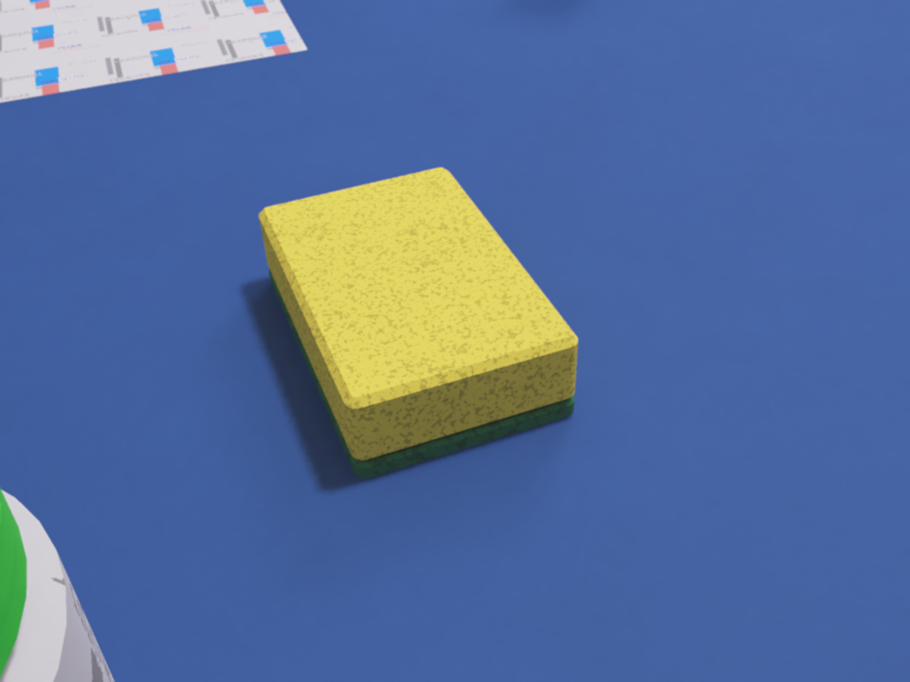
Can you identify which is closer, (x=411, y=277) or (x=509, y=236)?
(x=411, y=277)

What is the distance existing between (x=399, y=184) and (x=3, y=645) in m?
0.23

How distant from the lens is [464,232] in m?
0.30

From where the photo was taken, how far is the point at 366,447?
261 mm

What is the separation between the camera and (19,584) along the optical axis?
0.426 ft

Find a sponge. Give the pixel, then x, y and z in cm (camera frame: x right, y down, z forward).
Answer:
[416, 320], at (-1.0, -0.5, 27.4)

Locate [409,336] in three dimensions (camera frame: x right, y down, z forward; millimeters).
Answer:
(-12, -1, 269)

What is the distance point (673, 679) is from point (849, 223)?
0.20 metres

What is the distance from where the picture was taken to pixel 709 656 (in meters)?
0.23

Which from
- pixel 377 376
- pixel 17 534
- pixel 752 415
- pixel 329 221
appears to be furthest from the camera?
pixel 329 221

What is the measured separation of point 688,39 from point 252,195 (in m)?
0.22

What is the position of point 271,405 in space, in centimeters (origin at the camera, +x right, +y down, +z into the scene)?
(-5.2, 1.8, 29.1)

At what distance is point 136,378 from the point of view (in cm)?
30.2

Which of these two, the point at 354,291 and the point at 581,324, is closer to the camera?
the point at 354,291

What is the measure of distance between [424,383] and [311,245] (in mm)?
70

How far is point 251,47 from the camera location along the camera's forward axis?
0.48 metres

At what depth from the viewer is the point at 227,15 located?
1.669ft

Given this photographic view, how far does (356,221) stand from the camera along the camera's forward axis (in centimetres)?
31.2
